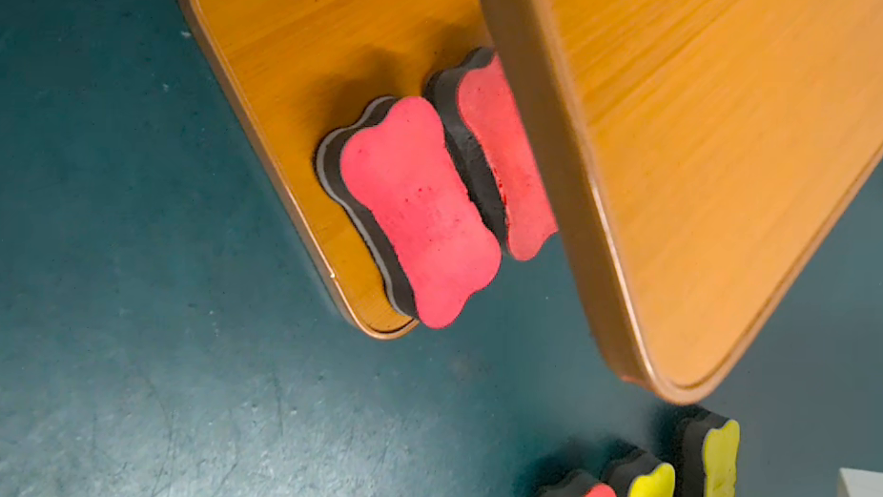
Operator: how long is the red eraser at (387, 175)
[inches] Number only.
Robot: 2.6
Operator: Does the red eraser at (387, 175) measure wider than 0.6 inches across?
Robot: yes
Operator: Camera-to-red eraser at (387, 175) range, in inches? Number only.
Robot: 7.7
